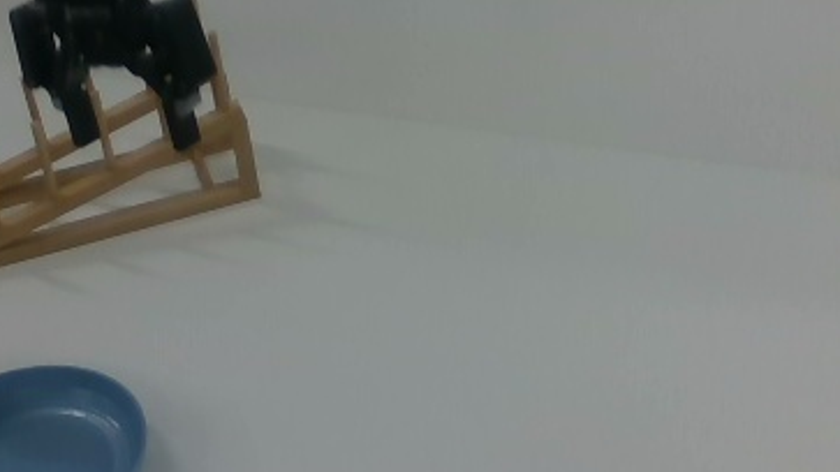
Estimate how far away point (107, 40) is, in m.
0.90
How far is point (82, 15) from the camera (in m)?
0.91
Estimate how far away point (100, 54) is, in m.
0.92
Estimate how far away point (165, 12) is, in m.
0.87
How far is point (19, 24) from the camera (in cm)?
94.8
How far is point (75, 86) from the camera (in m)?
0.97
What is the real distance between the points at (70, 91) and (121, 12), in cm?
9.5
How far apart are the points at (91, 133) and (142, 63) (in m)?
0.10
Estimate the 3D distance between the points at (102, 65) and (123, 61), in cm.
2.8
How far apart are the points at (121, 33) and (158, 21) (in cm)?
3.6
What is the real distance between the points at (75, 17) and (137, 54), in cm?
4.8
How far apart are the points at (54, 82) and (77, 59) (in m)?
0.03
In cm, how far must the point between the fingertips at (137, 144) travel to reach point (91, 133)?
4.3
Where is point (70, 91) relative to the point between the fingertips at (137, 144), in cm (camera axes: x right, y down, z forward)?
-4.7, -3.7, 0.6
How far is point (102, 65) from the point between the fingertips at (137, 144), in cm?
6.3
